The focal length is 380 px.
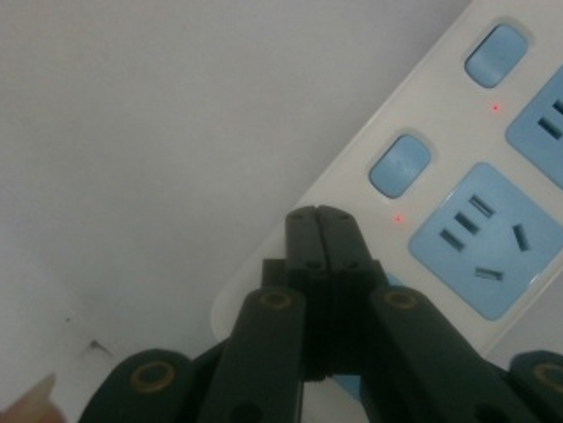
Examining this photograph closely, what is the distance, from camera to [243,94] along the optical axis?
0.463ft

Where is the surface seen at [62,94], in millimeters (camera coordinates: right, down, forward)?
(-83, -44, 144)

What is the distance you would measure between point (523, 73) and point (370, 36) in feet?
0.17

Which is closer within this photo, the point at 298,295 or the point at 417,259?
the point at 298,295

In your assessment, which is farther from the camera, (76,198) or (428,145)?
(76,198)

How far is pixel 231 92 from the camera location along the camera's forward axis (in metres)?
0.14

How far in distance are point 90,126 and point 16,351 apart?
0.298 feet

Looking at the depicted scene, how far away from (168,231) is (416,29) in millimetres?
117

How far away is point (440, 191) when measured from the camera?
110 mm

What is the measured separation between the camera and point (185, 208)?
143 millimetres

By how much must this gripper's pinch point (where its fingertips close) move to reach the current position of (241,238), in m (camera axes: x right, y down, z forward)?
(-0.024, 0.004, 0.030)

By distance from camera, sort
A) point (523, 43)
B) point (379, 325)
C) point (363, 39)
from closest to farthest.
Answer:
point (379, 325)
point (523, 43)
point (363, 39)

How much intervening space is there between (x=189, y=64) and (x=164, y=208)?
2.14 inches

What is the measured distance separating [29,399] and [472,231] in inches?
6.65

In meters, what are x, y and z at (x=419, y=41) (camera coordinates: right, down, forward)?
(0.050, -0.062, 0.138)

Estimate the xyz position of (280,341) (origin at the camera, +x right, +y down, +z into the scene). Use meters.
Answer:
(0.000, 0.021, 0.061)

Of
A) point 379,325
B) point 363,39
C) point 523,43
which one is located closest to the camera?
point 379,325

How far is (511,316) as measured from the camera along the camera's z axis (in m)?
0.11

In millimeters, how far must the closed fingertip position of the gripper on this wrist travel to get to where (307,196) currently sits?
12

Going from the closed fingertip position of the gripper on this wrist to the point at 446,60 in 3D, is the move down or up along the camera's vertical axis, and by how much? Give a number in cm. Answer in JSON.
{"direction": "up", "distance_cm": 5.0}

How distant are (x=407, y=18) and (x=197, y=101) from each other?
0.08 meters

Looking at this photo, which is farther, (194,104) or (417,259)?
(194,104)

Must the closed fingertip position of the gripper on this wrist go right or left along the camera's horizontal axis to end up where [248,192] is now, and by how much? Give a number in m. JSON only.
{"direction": "left", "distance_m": 0.021}

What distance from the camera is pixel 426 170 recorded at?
0.11 m

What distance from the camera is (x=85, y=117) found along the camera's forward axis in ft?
0.47

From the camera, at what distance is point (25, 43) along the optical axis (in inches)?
5.67

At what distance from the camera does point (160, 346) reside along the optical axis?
0.14 m
